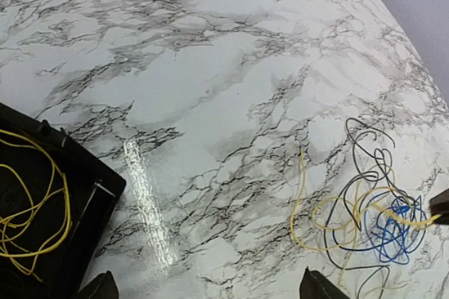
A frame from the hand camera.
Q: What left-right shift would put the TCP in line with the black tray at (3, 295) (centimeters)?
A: Probably 12.4 centimeters left.
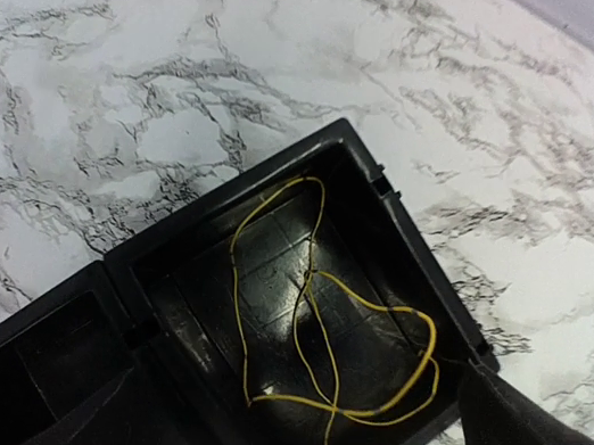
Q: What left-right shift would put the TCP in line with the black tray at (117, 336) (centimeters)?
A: Probably 7.4 centimeters left.
